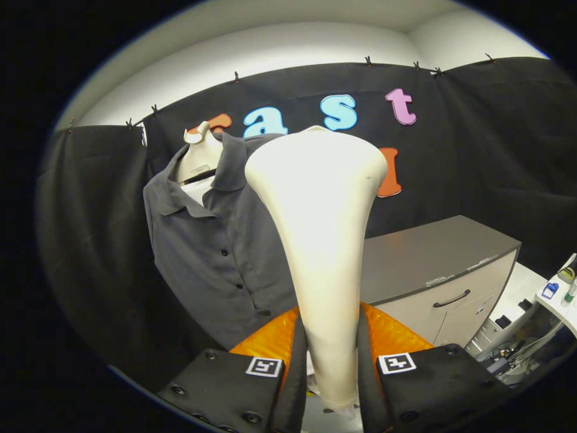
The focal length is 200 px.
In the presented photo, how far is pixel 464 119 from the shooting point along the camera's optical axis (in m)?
0.723

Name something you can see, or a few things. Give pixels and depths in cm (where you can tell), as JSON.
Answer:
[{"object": "small white table", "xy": [575, 308]}, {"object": "pale mannequin bust", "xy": [200, 154]}, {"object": "grey cabinet", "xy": [444, 271]}, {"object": "cream-white garment steamer", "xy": [320, 240], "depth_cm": 10.5}, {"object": "dark grey button-up shirt", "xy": [215, 252], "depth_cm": 45.8}]

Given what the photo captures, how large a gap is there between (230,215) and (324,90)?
950 millimetres

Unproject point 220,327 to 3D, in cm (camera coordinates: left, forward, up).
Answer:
(21.8, 47.1, -36.0)

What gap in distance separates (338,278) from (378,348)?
0.166ft

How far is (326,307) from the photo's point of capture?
102 millimetres

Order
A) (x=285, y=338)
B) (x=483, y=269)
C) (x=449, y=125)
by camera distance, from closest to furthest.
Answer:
1. (x=285, y=338)
2. (x=483, y=269)
3. (x=449, y=125)

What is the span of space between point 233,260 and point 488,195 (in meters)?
1.396

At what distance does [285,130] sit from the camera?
3.130ft

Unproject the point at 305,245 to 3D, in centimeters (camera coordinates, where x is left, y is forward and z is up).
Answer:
(-0.9, 10.8, -1.8)

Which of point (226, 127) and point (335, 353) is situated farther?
point (226, 127)

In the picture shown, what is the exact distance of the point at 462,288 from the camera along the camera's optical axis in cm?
32.4

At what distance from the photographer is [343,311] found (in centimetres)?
10.1

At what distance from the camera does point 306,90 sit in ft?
2.927

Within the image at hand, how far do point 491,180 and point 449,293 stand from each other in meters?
1.008

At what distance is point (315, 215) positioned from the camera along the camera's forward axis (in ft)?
0.349

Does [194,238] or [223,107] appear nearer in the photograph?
[194,238]

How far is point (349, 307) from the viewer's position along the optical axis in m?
0.102
